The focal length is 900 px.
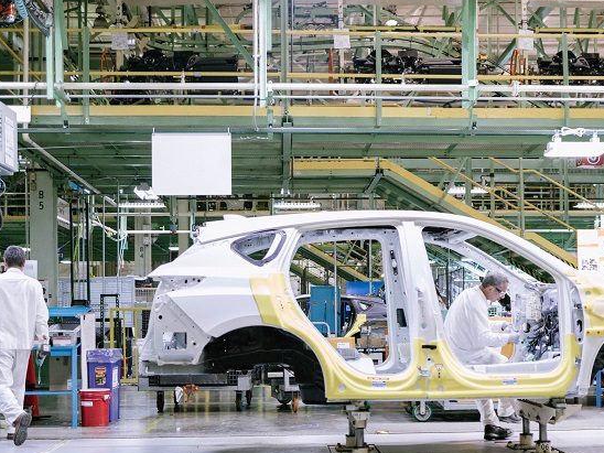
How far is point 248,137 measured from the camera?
521 inches

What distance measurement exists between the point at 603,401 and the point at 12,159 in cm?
795

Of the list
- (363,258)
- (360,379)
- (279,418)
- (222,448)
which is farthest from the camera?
(363,258)

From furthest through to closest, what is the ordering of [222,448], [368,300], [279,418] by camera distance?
[368,300]
[279,418]
[222,448]

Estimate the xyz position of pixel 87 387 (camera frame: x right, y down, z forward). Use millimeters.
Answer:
(-2458, 1854, 10467)

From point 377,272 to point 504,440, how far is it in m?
19.2

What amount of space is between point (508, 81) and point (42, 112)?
23.9ft

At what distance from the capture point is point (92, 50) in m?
18.6

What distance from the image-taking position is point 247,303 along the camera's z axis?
264 inches

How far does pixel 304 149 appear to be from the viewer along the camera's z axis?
15199 mm

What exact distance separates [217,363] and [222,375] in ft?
0.34

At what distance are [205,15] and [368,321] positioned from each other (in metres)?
8.13

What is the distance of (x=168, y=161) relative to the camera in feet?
41.1

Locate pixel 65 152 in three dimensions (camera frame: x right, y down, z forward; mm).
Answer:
(-3859, -1202, 15094)

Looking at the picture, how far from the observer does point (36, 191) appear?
15.9 metres

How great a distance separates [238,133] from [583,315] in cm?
735

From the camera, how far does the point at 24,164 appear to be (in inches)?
624

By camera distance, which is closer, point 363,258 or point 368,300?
point 368,300

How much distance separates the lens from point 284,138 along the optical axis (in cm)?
1399

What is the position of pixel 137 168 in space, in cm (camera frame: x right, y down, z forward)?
(-301, -106, 1679)

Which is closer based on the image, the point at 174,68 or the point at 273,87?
the point at 273,87

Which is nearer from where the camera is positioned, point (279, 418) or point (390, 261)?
point (390, 261)

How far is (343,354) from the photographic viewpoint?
24.9 ft
